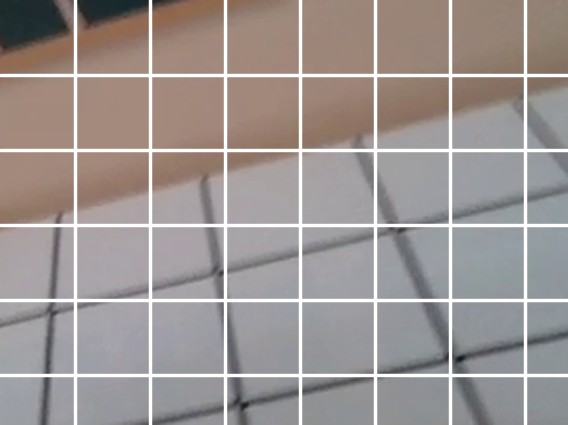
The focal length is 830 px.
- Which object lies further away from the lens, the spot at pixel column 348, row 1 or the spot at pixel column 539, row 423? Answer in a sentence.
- Of the pair the spot at pixel column 348, row 1 and the spot at pixel column 539, row 423, the one farther out is the spot at pixel column 348, row 1.
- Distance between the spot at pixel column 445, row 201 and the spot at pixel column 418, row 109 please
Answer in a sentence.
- The spot at pixel column 445, row 201 and the spot at pixel column 418, row 109 are 10.0 cm apart.
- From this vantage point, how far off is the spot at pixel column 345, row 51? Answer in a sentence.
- The camera is separated from the spot at pixel column 345, row 51 by 53.3 cm.
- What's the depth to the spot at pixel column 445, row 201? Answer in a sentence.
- The distance from the camera to the spot at pixel column 445, row 201 is 48.3 cm.
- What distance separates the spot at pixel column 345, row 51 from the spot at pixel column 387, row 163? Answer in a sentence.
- The distance from the spot at pixel column 345, row 51 to the spot at pixel column 387, row 163 is 7.5 cm.
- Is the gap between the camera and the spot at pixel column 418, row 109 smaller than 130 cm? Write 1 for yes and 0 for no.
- 1
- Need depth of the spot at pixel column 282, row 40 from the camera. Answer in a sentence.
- The range from the camera to the spot at pixel column 282, row 40 is 52.1 cm.
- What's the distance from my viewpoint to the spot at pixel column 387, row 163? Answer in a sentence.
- Seen from the camera, the spot at pixel column 387, row 163 lies at a depth of 52.1 cm.
